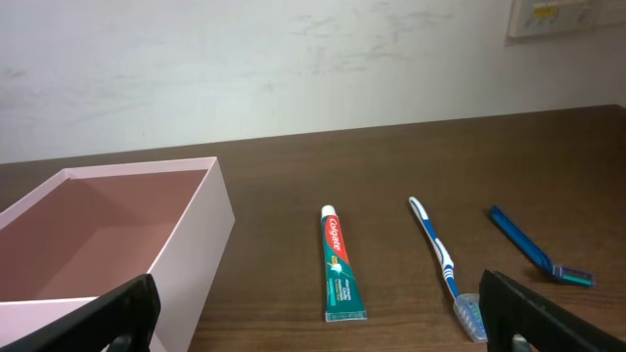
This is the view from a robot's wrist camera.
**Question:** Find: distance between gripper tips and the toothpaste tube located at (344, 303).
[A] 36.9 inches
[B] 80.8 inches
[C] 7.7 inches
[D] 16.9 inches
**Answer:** C

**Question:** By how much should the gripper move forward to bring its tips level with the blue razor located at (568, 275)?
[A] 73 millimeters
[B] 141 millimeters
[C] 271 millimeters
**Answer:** B

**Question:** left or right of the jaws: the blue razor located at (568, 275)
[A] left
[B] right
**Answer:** B

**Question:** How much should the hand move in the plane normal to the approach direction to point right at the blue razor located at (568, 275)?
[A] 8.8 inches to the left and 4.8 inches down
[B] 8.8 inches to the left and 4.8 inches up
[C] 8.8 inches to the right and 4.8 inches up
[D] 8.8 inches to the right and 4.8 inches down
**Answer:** D

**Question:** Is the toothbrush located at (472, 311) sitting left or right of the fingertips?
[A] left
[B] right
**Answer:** B

